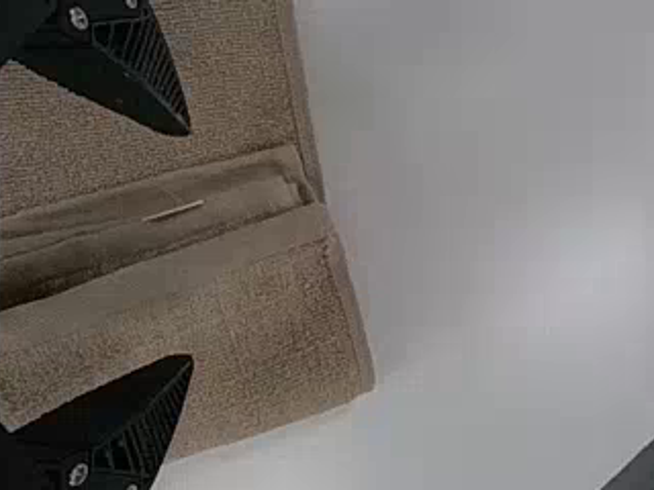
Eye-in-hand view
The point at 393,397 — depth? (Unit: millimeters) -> Close to 278 mm.
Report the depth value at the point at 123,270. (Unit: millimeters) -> Depth: 211 mm.
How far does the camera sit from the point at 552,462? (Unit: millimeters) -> 309 mm.
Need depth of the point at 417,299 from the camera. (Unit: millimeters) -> 275 mm from the camera.
